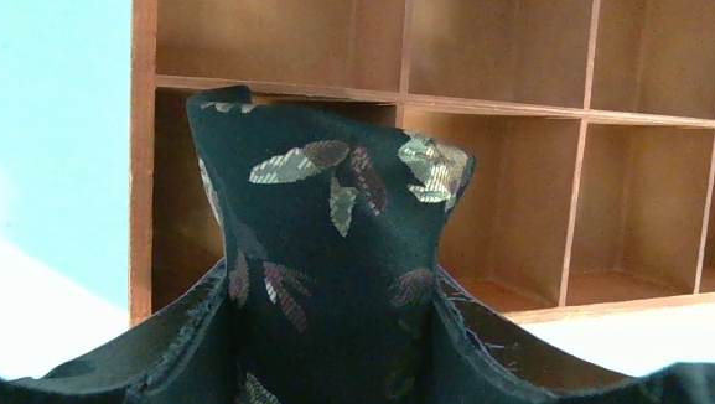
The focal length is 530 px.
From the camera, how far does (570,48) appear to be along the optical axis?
22.7cm

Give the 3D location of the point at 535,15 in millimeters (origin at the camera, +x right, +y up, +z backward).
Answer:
(81, 85, -246)

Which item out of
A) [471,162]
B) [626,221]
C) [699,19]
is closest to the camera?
[471,162]

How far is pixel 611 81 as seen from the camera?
284 mm

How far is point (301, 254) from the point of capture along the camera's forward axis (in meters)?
0.099

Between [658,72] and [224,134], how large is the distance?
265 millimetres

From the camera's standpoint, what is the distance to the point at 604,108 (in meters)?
0.284

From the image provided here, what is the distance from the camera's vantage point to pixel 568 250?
228 mm

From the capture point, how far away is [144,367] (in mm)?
70

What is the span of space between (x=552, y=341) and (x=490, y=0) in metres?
0.184

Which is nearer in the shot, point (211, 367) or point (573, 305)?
point (211, 367)

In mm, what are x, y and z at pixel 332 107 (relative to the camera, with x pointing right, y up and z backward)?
(-9, 34, -192)

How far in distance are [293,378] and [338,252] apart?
0.027 metres

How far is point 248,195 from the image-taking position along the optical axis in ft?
0.321

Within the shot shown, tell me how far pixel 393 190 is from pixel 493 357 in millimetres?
36

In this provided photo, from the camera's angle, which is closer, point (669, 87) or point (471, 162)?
point (471, 162)

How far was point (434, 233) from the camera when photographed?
10.5cm

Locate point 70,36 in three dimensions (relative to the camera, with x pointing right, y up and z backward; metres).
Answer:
(-0.103, 0.059, -0.185)

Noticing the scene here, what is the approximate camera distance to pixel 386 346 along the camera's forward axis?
103 mm

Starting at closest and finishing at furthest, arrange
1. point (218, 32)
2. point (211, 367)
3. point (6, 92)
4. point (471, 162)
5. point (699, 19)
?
point (211, 367), point (471, 162), point (6, 92), point (218, 32), point (699, 19)

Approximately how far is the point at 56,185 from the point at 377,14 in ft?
0.448
